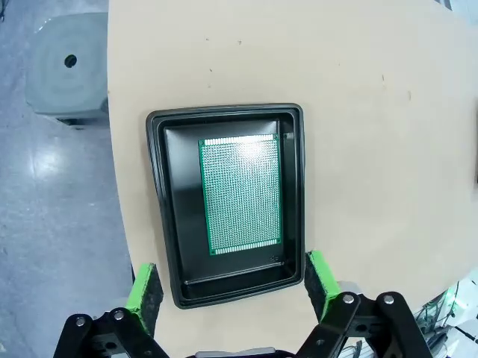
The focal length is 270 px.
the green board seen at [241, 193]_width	7.9 cm
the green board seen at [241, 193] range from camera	27.0 cm
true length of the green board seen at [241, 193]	11.8 cm
